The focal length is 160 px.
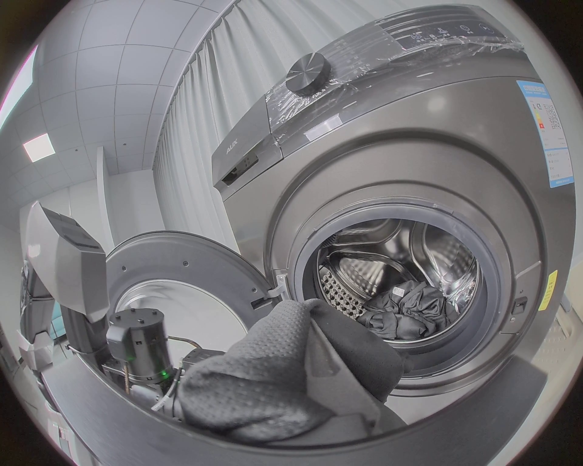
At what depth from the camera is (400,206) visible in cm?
14.3

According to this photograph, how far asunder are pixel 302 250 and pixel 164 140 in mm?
3142

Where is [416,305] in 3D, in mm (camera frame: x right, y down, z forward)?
(297, 173, 295)

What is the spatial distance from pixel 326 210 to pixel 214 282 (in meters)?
0.221

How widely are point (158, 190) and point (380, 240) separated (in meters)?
3.911

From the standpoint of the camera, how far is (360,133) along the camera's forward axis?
0.141 meters

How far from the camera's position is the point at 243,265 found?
0.277 meters

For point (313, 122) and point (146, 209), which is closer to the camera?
point (313, 122)

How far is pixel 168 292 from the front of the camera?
0.232m

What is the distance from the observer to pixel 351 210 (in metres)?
0.179

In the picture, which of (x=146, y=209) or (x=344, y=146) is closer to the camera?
(x=344, y=146)

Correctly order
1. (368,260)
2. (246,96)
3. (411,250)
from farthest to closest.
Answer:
(246,96)
(368,260)
(411,250)

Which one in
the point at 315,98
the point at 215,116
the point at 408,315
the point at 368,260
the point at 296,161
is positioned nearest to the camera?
the point at 315,98

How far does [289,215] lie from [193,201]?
1.819m

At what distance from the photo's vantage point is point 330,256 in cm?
56.7

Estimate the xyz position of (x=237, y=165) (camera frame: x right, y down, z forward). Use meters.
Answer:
(-0.098, -0.122, 0.266)

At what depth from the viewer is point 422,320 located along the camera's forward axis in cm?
23.9

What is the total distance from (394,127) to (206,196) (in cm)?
160.4

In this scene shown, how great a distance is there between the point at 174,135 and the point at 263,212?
2.414 metres

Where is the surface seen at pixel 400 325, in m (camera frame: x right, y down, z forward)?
(0.234, 0.201, 0.267)

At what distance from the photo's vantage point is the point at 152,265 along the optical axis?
0.226m

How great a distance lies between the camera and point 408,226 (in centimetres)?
35.9

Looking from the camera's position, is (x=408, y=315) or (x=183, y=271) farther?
(x=408, y=315)
